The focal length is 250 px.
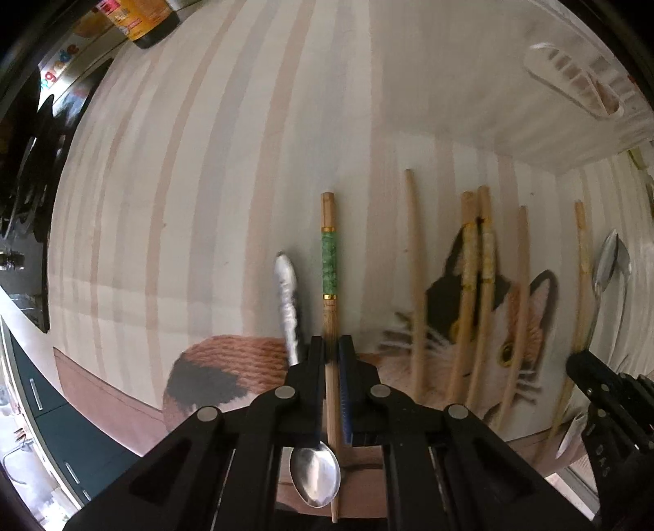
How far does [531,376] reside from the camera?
4.72 inches

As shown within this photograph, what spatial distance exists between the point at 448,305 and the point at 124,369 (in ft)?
0.77

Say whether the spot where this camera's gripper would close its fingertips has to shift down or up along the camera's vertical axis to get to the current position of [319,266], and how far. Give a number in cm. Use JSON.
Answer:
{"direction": "up", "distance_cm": 4.0}

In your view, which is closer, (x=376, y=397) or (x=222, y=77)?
(x=376, y=397)

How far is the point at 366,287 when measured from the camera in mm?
127

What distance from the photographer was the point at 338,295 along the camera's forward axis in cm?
12.8

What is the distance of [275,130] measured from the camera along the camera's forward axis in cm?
12.9

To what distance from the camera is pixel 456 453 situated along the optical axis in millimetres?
48

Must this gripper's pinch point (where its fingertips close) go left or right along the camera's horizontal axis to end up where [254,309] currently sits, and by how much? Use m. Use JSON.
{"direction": "left", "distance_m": 0.041}

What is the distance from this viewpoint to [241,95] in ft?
0.43

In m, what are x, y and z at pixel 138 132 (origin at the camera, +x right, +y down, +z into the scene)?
(-0.160, -0.121, 0.136)

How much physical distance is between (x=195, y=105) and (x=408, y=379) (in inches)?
9.12

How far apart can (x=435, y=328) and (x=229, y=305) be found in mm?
114

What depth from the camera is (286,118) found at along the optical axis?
0.13m

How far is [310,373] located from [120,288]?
0.521 ft

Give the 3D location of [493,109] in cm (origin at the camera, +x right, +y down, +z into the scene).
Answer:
(11.5, -11.9, 11.8)

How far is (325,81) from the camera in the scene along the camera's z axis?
4.97 inches

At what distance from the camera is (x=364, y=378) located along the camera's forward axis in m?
0.09

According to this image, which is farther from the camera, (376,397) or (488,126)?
(488,126)

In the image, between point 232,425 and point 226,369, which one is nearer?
point 232,425

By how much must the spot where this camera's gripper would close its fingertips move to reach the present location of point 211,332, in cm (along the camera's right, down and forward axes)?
(-6.9, -0.2, 0.3)

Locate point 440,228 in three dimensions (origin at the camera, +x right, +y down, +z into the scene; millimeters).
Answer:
(60, -26, 124)

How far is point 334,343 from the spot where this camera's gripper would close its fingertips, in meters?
0.006

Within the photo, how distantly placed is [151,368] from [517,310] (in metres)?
0.25

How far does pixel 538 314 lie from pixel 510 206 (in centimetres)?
7.2
